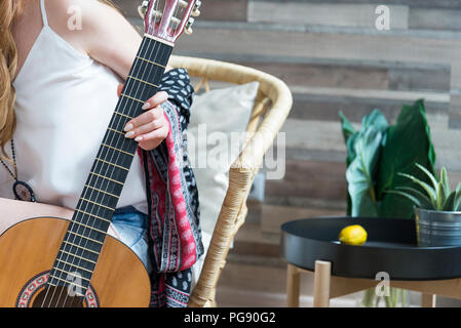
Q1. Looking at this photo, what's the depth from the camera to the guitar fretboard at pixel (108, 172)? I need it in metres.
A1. 1.403 m

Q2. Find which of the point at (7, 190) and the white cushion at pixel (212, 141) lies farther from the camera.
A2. the white cushion at pixel (212, 141)

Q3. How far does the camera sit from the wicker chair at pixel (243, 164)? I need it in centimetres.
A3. 155.9 cm

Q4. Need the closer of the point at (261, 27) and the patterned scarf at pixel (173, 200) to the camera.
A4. the patterned scarf at pixel (173, 200)

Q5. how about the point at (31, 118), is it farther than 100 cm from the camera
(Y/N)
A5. Y

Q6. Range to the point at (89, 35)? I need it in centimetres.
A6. 150.9 cm

